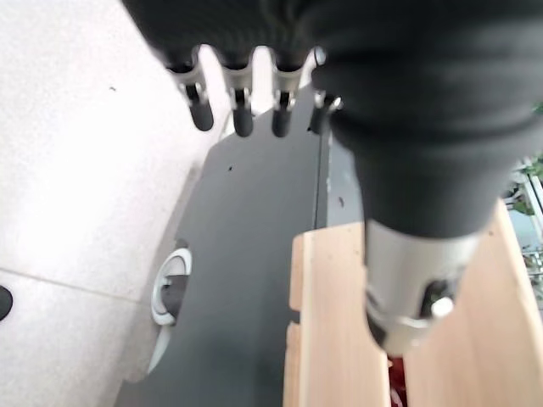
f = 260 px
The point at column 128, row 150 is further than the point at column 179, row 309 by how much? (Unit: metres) 0.174 m.
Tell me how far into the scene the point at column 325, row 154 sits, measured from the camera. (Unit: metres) 0.347 m.
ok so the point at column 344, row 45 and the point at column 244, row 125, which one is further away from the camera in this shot The point at column 244, row 125.
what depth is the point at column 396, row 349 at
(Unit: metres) 0.091 m.
